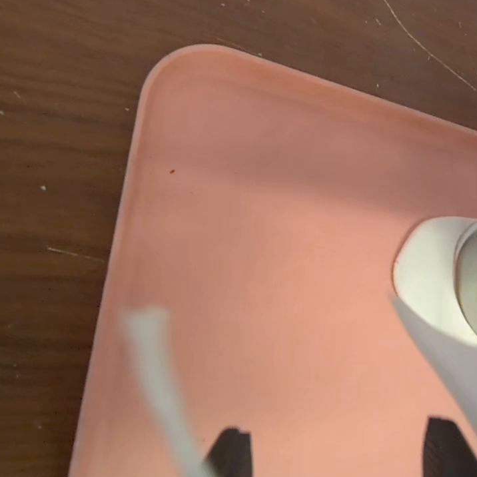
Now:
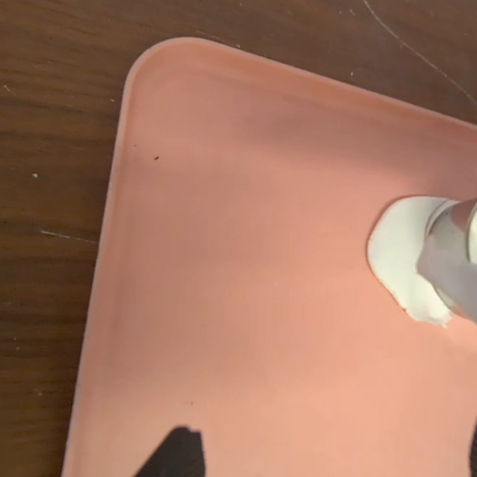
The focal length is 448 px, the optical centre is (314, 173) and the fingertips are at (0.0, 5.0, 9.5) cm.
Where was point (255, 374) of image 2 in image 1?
[273, 409]
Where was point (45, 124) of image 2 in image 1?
[56, 133]
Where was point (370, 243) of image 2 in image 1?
[396, 265]
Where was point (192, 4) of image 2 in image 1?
[212, 11]
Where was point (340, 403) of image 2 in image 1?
[363, 440]
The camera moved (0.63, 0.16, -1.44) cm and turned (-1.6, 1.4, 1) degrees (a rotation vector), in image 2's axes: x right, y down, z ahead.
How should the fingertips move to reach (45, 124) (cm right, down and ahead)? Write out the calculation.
In image 1: (56, 133)
Lens distortion: small
Without the rotation = (56, 133) rotated by (1.6, -1.4, -1) degrees = (40, 124)
Disparity in x = 40 − 45 = -5 px, too small to triangulate
Depth by eye ≈ 18.8 cm
Right of the camera = (x − centre x) × depth ÷ focal length = (45 − 314) × 18.8 ÷ 448 = -11.3 cm
Down from the camera = (y − centre y) × depth ÷ focal length = (124 − 173) × 18.8 ÷ 448 = -2.1 cm
From the fingertips = (right, down, depth) − fingertips = (-11.3, -2.1, 18.8) − (0.0, 5.0, 9.5) = (-11.3, -7.1, 9.3) cm
Between the fingers? no
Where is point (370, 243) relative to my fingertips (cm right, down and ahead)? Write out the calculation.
In image 1: (396, 265)
Lens distortion: small
Without the rotation = (396, 265) rotated by (1.6, -1.4, -1) degrees = (386, 250)
Disparity in x = 386 − 370 = 16 px
Pixels from centre = 386 − 314 = 72 px
Depth = (focal length × move right − pixels from centre × move ahead) ÷ disparity = (448 × 0.63 − 72 × (-1.44)) ÷ 16 = (282.24 − (-103.68)) ÷ 16 = 385.92 ÷ 16 = 24.1 cm
Right of the camera ≈ 3.0 cm
Down from the camera ≈ 3.5 cm
From the fingertips = (right, down, depth) − fingertips = (3.0, 3.5, 24.1) − (0.0, 5.0, 9.5) = (3.0, -1.5, 14.6) cm
Between the fingers? no
